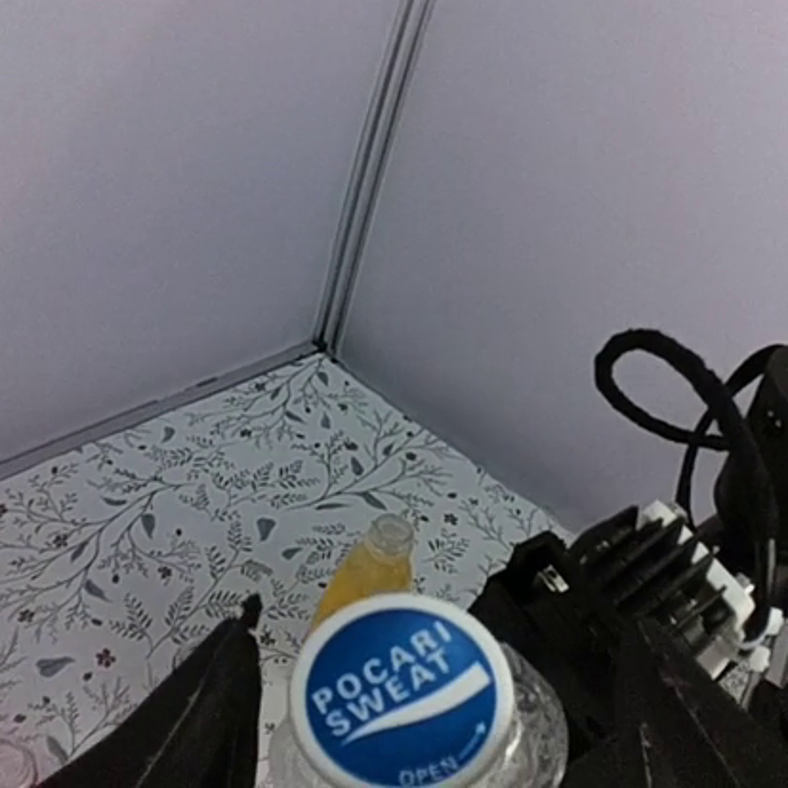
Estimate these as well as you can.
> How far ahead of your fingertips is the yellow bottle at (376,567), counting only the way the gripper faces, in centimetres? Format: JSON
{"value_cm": 22.5}
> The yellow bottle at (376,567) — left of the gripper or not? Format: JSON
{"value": true}
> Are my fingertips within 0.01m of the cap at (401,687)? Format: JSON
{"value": false}
